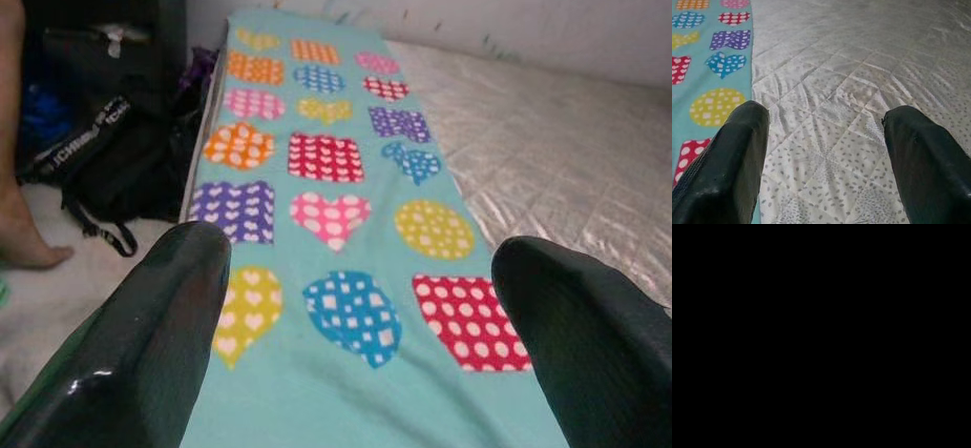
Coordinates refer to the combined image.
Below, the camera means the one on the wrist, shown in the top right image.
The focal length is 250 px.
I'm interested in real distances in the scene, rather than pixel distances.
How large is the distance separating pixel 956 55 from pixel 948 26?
265 mm

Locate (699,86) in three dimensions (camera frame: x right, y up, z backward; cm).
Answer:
(-33.0, 6.9, -65.7)

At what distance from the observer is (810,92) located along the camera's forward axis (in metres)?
0.696

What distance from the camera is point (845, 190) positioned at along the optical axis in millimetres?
492

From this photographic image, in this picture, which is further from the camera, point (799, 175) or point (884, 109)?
point (884, 109)

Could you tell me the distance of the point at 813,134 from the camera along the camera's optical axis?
1.918 feet

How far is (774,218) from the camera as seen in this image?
439mm

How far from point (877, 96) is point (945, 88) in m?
0.227

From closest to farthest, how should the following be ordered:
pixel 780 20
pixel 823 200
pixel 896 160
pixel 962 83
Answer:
pixel 896 160
pixel 823 200
pixel 962 83
pixel 780 20

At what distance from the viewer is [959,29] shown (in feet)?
3.676

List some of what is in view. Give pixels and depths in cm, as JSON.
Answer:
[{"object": "bare mattress", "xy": [867, 69], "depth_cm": 80.5}]

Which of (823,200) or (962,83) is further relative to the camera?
(962,83)

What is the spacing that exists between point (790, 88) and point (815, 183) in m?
0.300

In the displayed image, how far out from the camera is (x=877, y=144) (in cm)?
58.3

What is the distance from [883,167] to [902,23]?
796 millimetres

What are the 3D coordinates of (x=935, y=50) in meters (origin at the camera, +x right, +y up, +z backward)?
(0.422, 0.231, -0.948)

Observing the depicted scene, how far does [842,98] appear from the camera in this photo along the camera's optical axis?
2.255 feet

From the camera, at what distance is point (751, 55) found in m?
0.794
